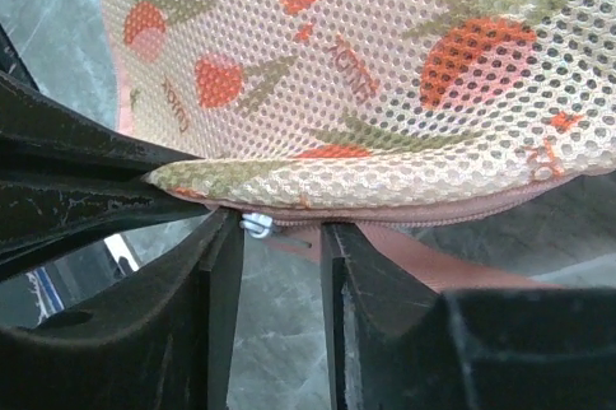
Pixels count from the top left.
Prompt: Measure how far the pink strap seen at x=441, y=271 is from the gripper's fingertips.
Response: 0.062 m.

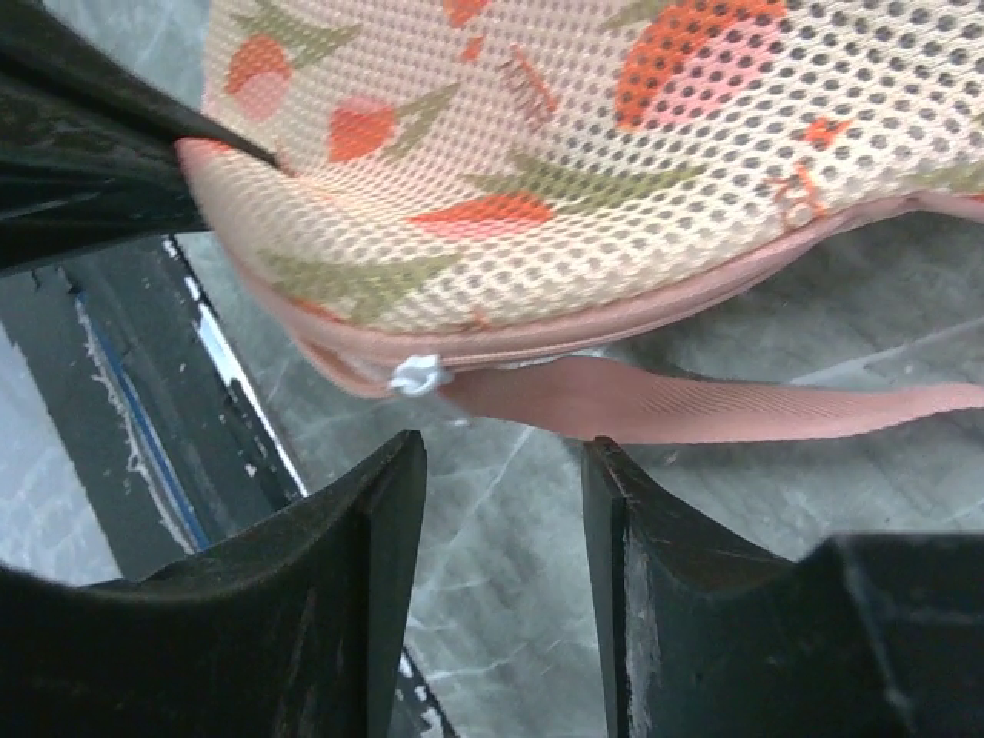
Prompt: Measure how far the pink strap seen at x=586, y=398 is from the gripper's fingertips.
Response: 0.027 m.

